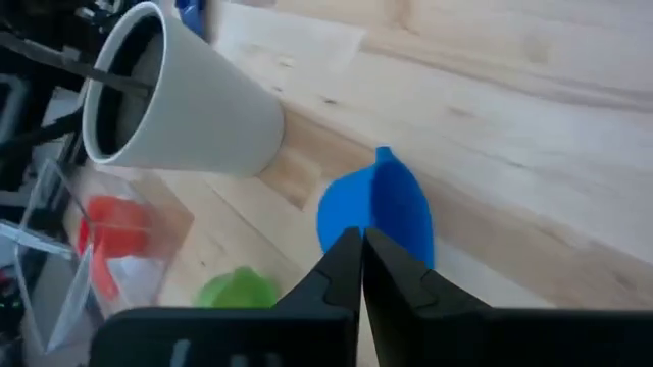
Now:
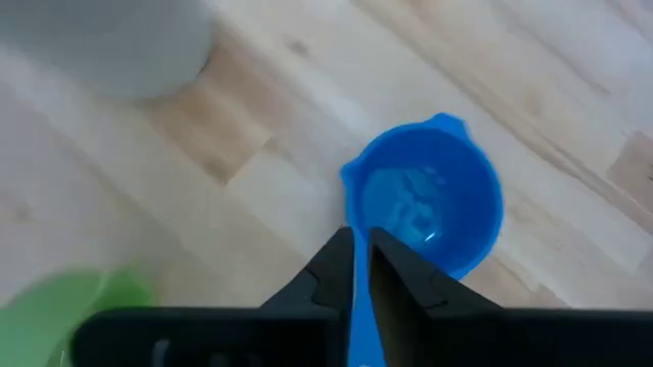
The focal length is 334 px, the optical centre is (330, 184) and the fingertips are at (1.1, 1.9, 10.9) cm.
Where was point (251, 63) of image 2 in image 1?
[305, 124]
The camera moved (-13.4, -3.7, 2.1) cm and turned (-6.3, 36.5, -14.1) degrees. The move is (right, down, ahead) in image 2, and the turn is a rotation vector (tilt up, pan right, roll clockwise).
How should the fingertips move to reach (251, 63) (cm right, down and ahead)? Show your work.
Match in image 1: (305, 124)
Lens distortion: small
With the camera's turn undone = (305, 124) rotated by (6.3, -36.5, 14.1) degrees = (69, 22)
Disparity in x = 69 - 251 = -182 px
Pixels from centre = 69 - 330 = -261 px
Depth = (focal length * move right - pixels from centre * move ahead) / disparity = (334 * (-13.4) - (-261) * 2.1) / (-182) = (-4475.6 - (-548.1)) / (-182) = -3927.5 / (-182) = 21.6 cm
Right of the camera = (x - centre x) * depth / focal length = (251 - 330) * 21.6 / 334 = -5.1 cm
Down from the camera = (y - centre y) * depth / focal length = (63 - 184) * 21.6 / 334 = -7.8 cm
Offset = (right, down, depth) - fingertips = (-5.1, -7.8, 21.6) - (1.1, 1.9, 10.9) = (-6.2, -9.7, 10.7) cm
Between the fingers? no
